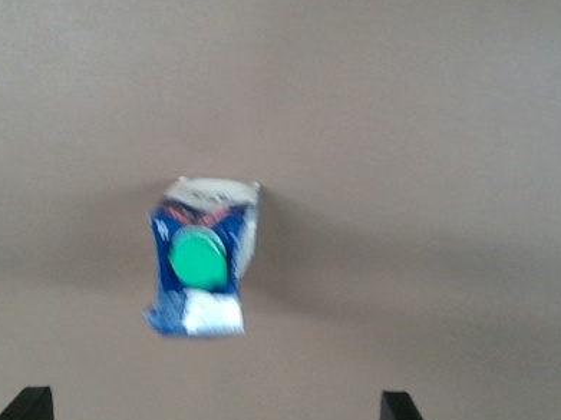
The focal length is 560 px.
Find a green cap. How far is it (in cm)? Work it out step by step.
Pixel: (195, 251)
Edges: (198, 227), (198, 288)
Size in pixels = 288 - 227 = 61 px
Physical size ≈ 3.7 cm
Distance = focal length * physical size / size in pixels = 560 * 3.7 / 61 = 34.0 cm
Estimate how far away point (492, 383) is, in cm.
55.4
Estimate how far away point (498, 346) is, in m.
0.548
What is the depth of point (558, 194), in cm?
52.1
